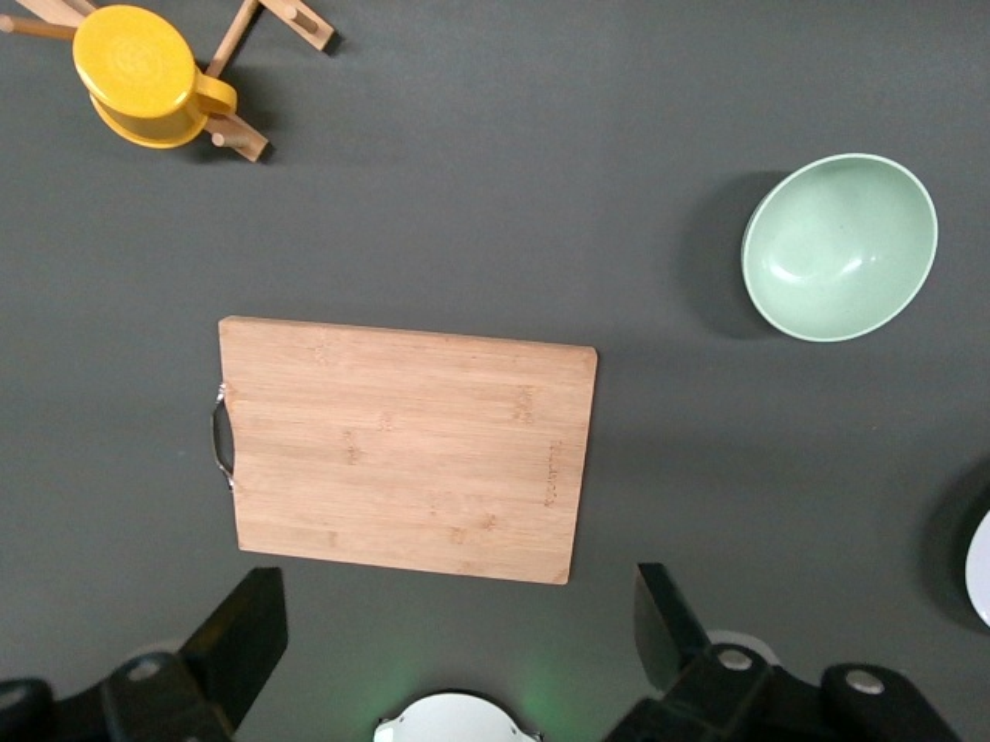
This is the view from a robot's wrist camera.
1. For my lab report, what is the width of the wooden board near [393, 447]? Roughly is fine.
32 centimeters
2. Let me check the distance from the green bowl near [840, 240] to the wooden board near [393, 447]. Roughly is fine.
41 centimeters
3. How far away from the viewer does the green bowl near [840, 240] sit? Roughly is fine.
46 centimeters
